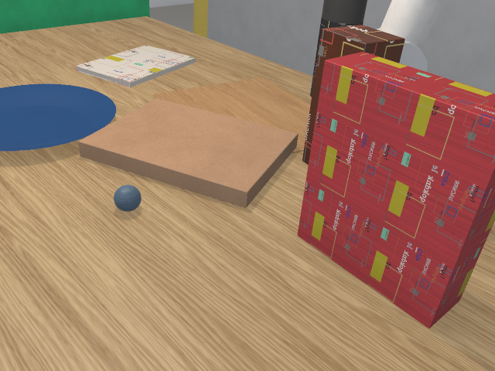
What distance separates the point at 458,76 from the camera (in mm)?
1047

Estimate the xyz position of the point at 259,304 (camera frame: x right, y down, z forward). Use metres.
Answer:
(0.011, 0.113, 0.435)

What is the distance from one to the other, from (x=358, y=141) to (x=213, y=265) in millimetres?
192

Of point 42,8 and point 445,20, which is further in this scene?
point 42,8

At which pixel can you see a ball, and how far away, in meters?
(127, 198), 0.526 meters

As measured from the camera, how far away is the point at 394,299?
1.454 feet

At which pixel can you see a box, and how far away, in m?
[401,180], 0.396 m

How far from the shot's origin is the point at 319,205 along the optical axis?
1.586 ft

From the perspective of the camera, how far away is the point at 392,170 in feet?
1.311

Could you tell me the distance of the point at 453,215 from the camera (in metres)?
0.368

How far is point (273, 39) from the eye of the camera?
1408 millimetres

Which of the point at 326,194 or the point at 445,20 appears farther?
the point at 445,20

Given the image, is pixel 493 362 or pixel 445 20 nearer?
pixel 493 362

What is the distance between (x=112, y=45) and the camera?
1.112m

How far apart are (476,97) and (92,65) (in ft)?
2.611

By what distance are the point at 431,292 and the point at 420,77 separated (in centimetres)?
18.9

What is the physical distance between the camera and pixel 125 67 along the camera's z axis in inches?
37.48

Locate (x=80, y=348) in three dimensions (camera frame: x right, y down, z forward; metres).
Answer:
(-0.139, 0.135, 0.380)

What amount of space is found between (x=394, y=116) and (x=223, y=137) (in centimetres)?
32.9
